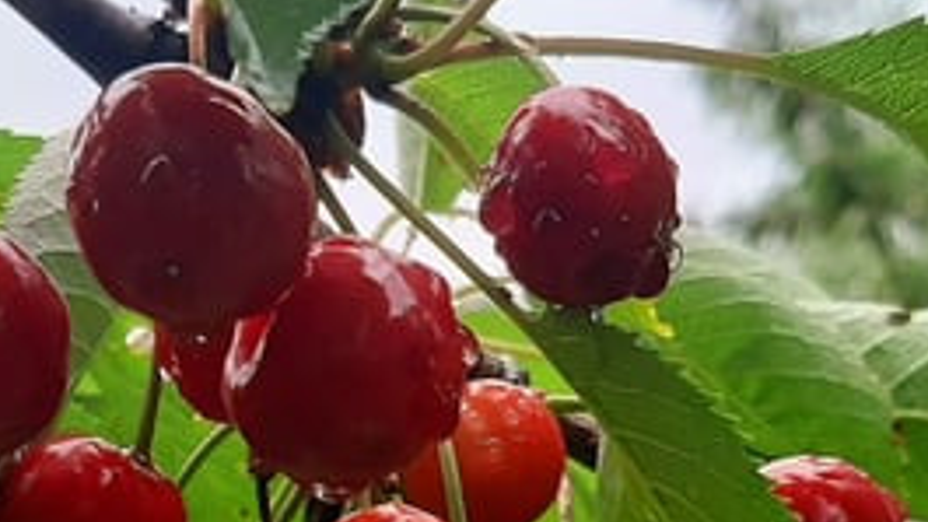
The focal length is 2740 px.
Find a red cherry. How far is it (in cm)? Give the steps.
Location: (190, 197)
Edge pixels: (120, 78), (253, 310)
Span in the image = sqrt((253 - 120)**2 + (310 - 78)**2) = 267 px
Real span ~ 2.1 cm
Distance = focal length * real span / span in the image = 2740 * 2.1 / 267 = 21.6 cm
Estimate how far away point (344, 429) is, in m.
0.227
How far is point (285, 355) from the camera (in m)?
0.228
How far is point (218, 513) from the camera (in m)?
0.322
